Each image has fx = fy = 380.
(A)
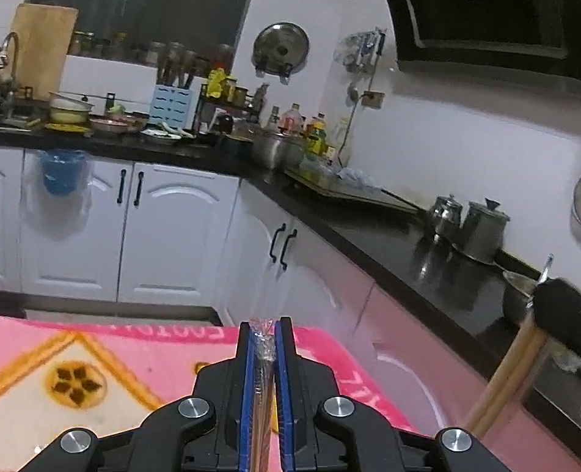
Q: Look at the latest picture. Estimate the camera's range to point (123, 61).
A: 1.56 m
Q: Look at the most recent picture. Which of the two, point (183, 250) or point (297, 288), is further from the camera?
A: Point (183, 250)
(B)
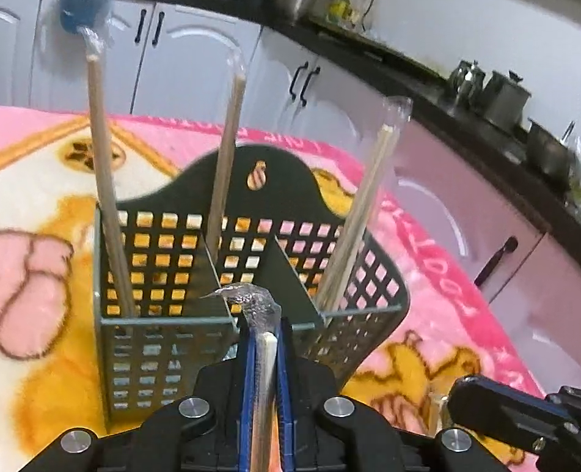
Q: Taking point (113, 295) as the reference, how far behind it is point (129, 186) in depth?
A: 0.18 m
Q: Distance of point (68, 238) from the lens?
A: 0.30 m
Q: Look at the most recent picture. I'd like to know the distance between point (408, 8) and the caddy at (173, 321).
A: 1.68 m
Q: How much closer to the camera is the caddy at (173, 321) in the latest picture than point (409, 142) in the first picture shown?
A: 1.29 m
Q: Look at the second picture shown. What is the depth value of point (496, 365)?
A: 0.38 m
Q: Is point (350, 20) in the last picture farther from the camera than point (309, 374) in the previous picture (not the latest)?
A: Yes
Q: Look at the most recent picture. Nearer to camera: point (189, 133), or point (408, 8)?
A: Point (189, 133)
